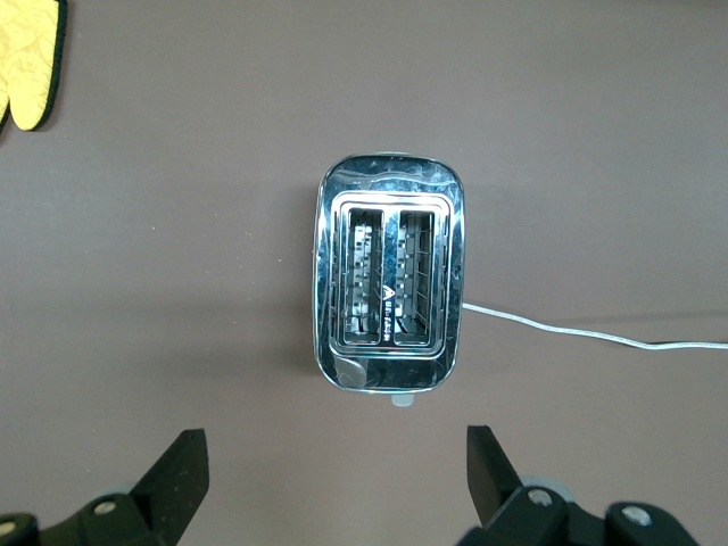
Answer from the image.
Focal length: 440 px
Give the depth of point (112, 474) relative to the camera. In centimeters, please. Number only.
63.8
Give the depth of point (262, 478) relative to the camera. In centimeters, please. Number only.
64.7
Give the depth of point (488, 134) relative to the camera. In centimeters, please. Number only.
62.0
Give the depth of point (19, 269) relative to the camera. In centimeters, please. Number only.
60.6
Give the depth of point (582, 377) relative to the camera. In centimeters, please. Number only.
65.2
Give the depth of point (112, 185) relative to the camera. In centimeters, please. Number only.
60.5
